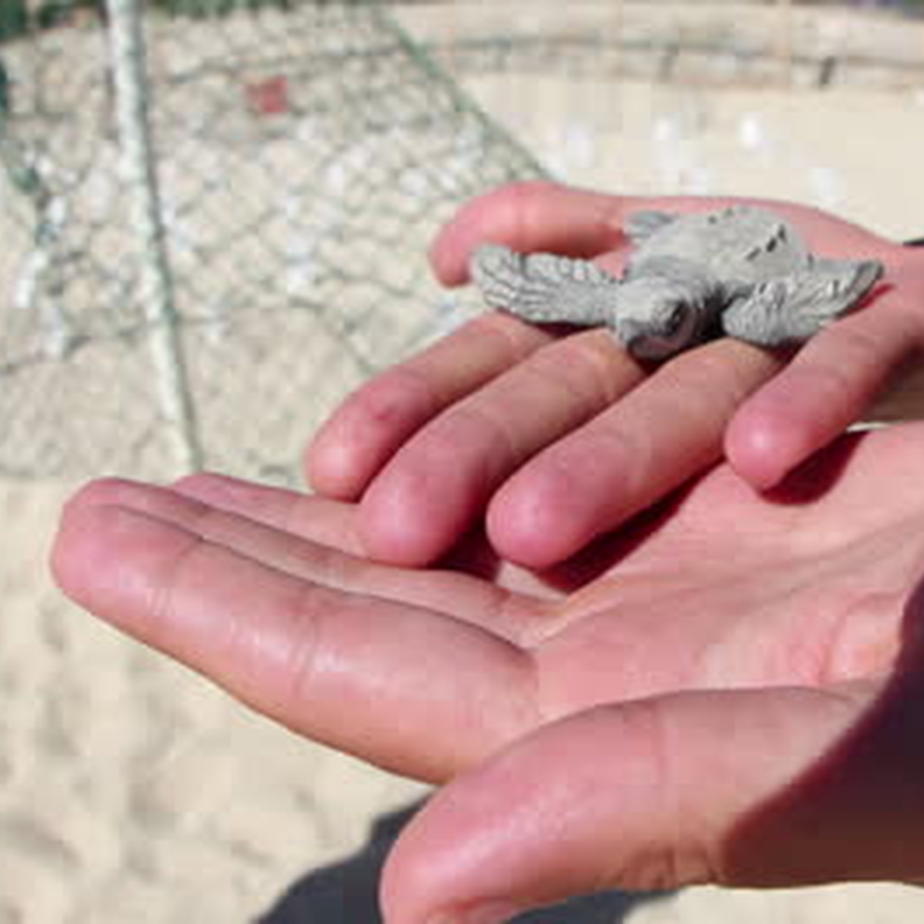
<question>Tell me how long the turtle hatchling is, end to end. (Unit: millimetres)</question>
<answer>approximately 81 millimeters</answer>
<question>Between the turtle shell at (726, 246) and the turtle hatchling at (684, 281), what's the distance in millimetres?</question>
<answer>approximately 27 millimeters</answer>
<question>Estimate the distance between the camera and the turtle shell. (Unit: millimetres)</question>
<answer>approximately 364 millimeters</answer>
